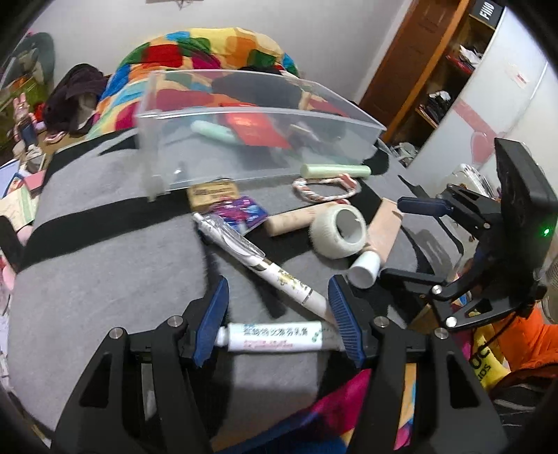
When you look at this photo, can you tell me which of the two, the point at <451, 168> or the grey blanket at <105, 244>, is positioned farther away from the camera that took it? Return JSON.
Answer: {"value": "point at <451, 168>"}
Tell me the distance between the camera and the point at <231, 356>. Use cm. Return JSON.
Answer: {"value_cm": 10.1}
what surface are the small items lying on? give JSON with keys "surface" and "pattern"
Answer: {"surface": "grey fabric", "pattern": "black stripes"}
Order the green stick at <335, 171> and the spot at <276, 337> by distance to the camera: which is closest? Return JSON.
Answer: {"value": "spot at <276, 337>"}
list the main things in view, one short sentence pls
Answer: There's a clear plastic bin, several marker-like sticks, a white roll, a small twisted rope, a couple of small blocks or packets, a black robot arm or gripper at the right, and multicoloured fabric behind.
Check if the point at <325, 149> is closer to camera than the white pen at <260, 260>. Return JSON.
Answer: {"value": false}
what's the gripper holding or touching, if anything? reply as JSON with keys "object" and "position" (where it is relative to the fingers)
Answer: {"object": "white marker-like stick with a dark grey section", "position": "between the two blue fingertips"}
